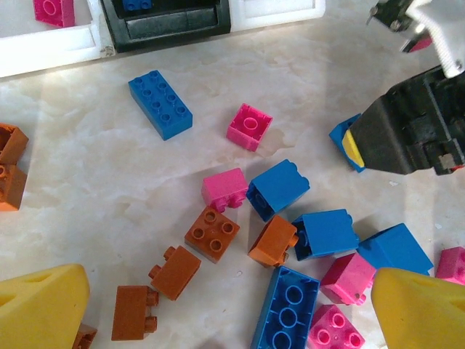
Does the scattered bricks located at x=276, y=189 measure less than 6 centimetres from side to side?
Yes.
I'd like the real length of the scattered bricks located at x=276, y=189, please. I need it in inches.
Around 1.9 inches.
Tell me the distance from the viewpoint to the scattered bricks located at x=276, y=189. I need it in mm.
Around 228 millimetres.
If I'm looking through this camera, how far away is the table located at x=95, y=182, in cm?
Around 24.3 centimetres.
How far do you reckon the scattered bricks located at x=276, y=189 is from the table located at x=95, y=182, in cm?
Around 15.3 centimetres.
